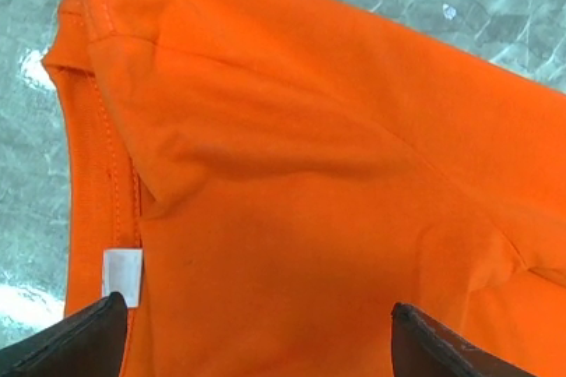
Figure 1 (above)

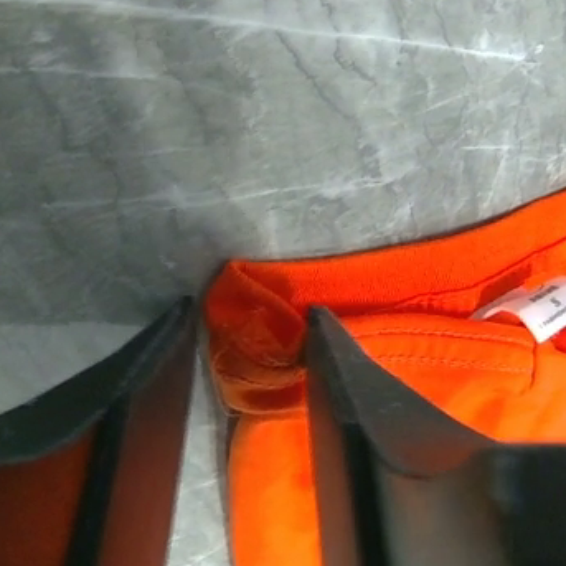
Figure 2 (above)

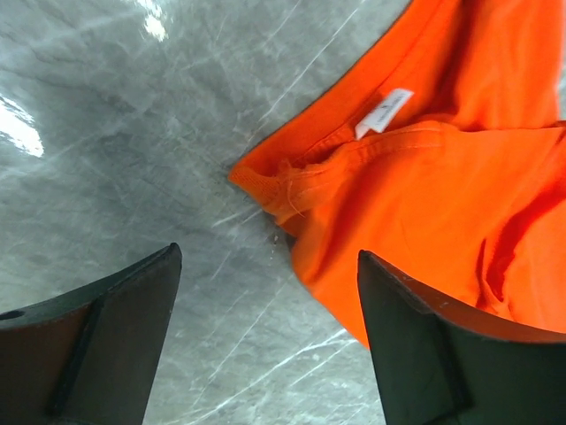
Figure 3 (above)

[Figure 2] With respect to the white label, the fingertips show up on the left side of the frame.
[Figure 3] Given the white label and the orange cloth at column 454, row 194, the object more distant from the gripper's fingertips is the orange cloth.
